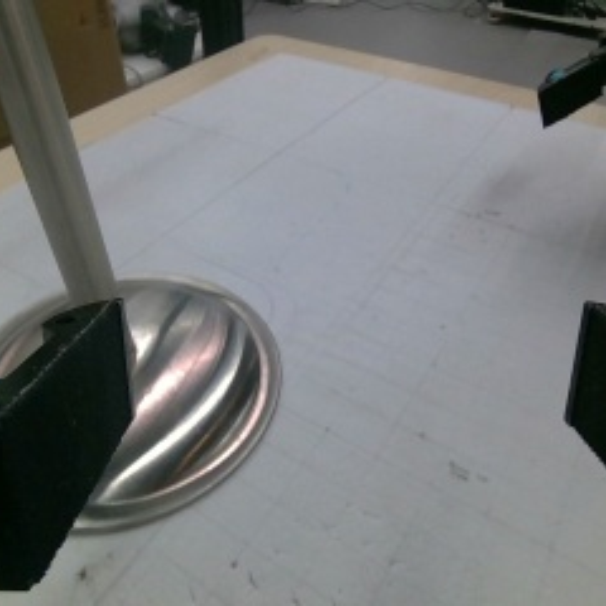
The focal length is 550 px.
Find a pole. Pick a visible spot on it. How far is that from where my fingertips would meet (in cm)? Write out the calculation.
Where the fingertips would meet: pixel (342, 339), depth ≈ 11.4 cm
Pole: pixel (44, 152), depth ≈ 17.2 cm
Forward = object depth − fingertip depth = 17.2 − 11.4 = 5.8 cm
Right of the fingertips ≈ -8.9 cm
Down from the fingertips ≈ -5.5 cm
Distance = √(forward² + right² + down²) = √(5.8² + (-8.9)² + (-5.5)²) = 12.0 cm
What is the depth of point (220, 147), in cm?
42.6
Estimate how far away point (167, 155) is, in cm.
41.7
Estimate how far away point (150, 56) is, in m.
2.247
